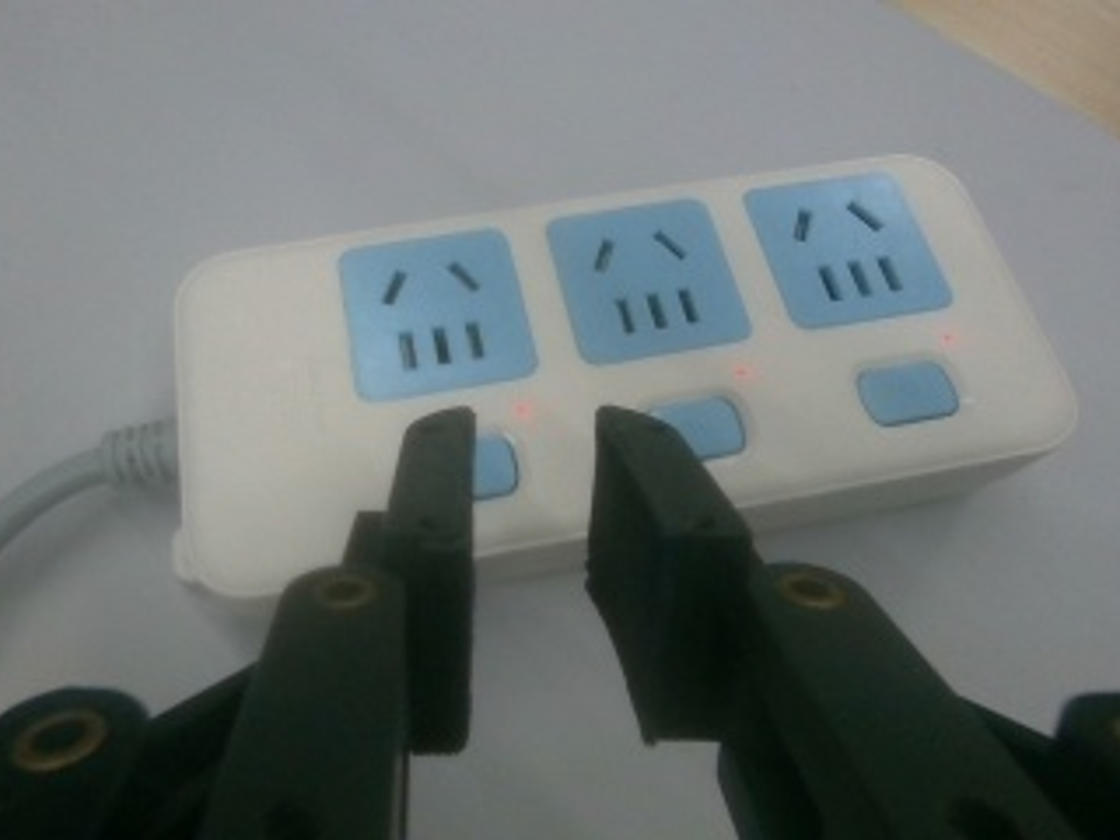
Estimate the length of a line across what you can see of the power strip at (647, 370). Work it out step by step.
Real size: about 16.3 cm
Edges: (184, 439), (1029, 315)
Size in the image = sqrt((1029 - 184)^2 + (439 - 315)^2) = 854 px
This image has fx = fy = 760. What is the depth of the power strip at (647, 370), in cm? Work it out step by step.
Depth = focal length * real size / size in the image = 760 * 16.3 / 854 = 14.5 cm
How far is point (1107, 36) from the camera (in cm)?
23.9
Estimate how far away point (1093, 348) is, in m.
0.18
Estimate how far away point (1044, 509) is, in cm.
16.3
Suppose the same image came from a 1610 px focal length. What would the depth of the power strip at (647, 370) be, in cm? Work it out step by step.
Depth = focal length * real size / size in the image = 1610 * 16.3 / 854 = 30.7 cm
